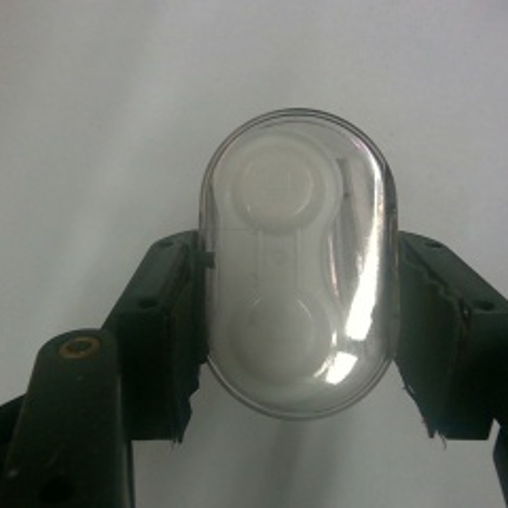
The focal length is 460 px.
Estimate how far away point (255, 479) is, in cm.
15.2
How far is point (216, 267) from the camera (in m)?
0.081
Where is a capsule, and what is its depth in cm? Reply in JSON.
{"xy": [297, 216], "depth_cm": 8.0}
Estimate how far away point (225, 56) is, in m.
0.188
